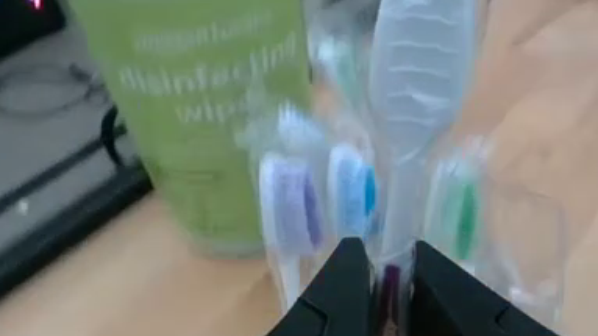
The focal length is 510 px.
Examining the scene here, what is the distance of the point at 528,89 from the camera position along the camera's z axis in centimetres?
41.0

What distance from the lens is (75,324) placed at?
0.306 meters

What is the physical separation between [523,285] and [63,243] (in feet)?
0.941

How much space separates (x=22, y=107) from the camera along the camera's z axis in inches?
78.06

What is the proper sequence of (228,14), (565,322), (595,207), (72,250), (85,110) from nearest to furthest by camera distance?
(228,14)
(565,322)
(595,207)
(72,250)
(85,110)

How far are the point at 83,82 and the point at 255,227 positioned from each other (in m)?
1.970

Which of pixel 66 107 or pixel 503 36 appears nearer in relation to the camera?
pixel 503 36

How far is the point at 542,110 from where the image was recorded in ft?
1.283

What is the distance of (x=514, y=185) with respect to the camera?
0.342 m

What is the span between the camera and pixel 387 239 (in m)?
0.101

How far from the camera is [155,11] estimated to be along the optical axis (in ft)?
0.670

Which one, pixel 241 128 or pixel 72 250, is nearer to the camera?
pixel 241 128

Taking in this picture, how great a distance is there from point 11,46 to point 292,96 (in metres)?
2.403

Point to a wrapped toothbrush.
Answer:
(419,58)

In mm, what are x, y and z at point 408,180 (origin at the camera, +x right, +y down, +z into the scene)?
(22, 3, 99)

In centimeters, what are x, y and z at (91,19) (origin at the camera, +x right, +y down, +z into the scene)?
(-8.6, -6.2, 21.9)

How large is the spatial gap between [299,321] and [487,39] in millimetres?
459

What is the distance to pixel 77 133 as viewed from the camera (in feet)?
6.001
